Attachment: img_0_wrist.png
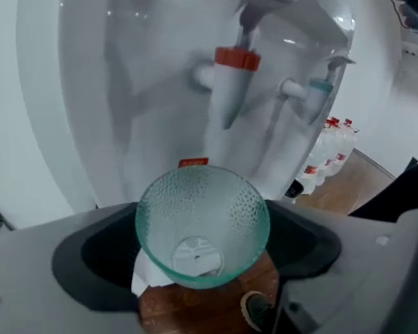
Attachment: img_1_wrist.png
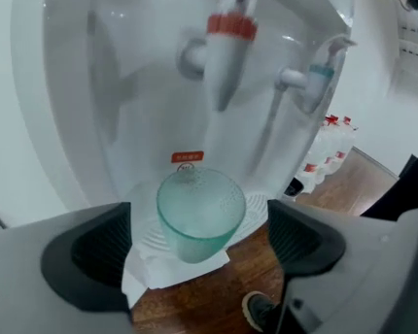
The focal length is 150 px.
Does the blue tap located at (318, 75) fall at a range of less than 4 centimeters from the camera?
No

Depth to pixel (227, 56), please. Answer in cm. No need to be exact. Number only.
5

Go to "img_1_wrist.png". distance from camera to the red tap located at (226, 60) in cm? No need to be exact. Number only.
6

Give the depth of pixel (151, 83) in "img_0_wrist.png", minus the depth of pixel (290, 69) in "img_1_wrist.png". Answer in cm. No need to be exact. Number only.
-3

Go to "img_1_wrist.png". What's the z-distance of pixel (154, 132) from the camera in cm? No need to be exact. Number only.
11

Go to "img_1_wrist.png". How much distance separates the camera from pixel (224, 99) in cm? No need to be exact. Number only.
7

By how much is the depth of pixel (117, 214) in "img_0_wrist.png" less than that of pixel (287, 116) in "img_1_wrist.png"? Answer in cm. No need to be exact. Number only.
8

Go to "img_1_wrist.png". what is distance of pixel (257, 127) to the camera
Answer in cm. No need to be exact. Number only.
15

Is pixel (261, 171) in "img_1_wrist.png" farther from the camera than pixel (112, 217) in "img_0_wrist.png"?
Yes

